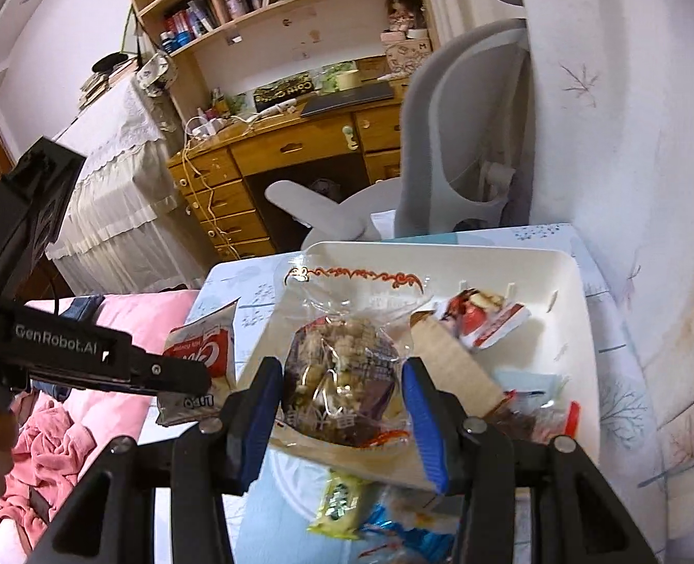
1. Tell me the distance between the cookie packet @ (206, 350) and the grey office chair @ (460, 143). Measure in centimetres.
Looks like 46.4 cm.
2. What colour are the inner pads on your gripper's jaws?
The pads are blue.
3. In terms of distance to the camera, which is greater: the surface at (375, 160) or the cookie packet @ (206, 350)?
The surface at (375, 160) is farther.
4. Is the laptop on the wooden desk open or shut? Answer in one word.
Shut
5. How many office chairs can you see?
There is one office chair.
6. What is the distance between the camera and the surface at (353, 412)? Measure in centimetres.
The surface at (353, 412) sits about 10.4 cm away.
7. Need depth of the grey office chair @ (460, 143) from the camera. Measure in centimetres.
Roughly 45.0 cm.
